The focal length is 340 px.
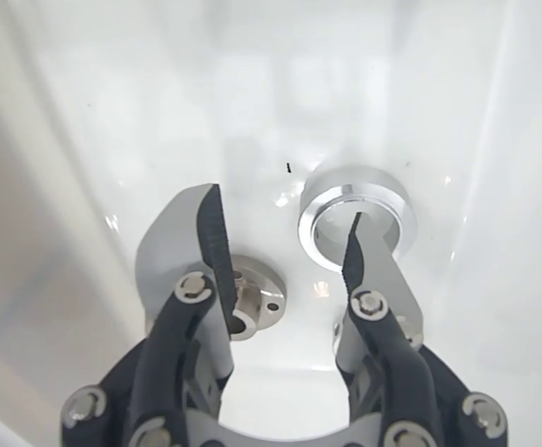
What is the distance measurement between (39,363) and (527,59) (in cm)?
24.5

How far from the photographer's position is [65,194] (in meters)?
0.170

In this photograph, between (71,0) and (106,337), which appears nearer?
(71,0)

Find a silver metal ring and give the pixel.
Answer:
(327, 184)

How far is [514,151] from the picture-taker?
0.126 meters

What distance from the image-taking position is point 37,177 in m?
0.166

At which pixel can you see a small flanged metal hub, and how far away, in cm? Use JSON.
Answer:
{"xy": [262, 297], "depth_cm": 18.0}

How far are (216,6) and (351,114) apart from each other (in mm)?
60

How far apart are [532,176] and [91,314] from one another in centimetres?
24.1

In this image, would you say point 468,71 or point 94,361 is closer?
point 468,71

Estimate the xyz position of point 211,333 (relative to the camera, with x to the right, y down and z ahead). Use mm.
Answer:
(-16, 29, 89)

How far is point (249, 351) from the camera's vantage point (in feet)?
0.755

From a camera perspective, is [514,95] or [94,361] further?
[94,361]

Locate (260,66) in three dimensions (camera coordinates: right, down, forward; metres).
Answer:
(-0.004, -0.057, 0.122)

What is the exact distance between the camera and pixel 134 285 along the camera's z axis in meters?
0.205

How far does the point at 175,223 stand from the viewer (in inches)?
4.24

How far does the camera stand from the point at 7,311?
153mm

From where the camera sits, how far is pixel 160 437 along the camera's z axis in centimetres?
6.1

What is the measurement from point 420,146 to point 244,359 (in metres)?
0.183
